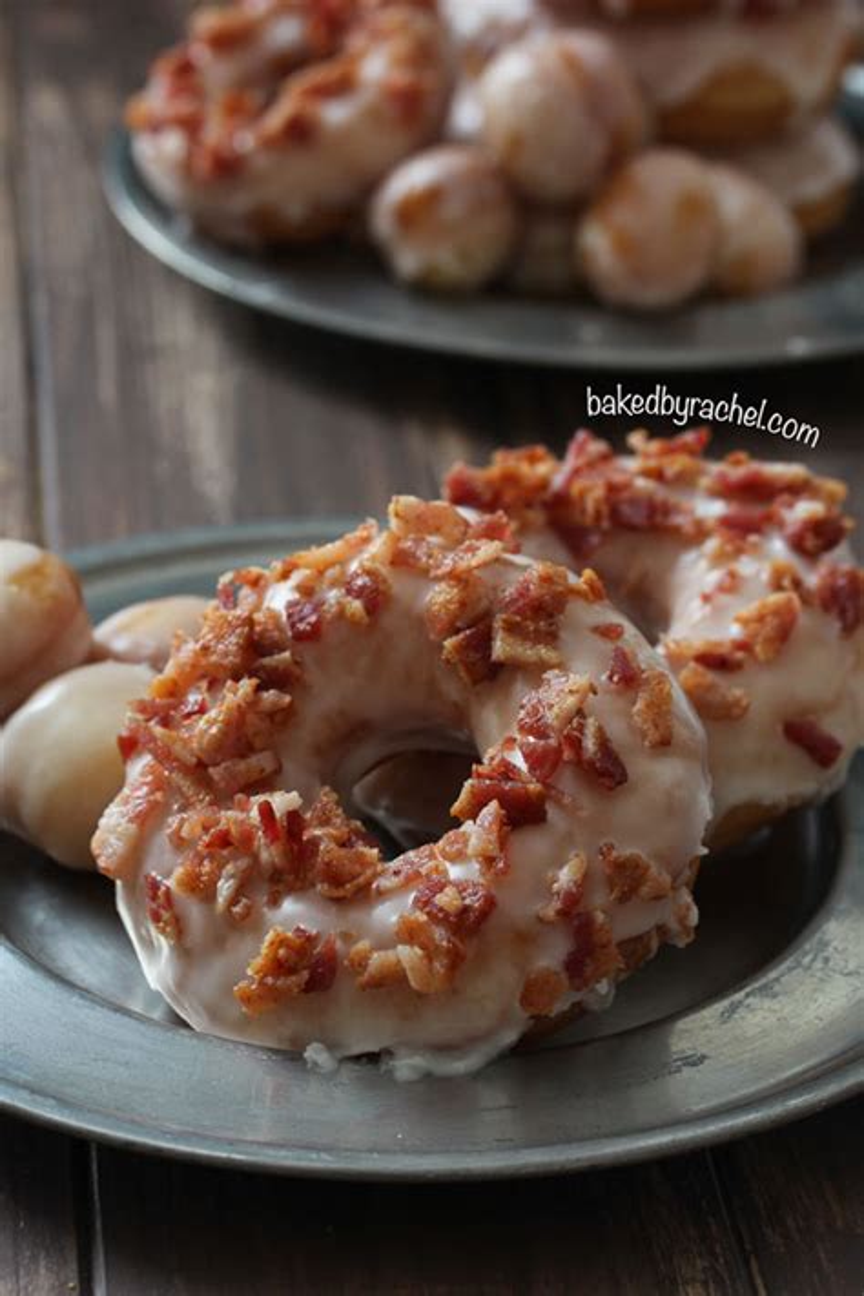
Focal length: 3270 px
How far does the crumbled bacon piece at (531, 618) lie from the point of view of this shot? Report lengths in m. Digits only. 0.473
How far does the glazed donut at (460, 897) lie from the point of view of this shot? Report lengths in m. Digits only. 0.450
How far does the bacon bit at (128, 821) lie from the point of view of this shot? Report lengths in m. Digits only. 0.469
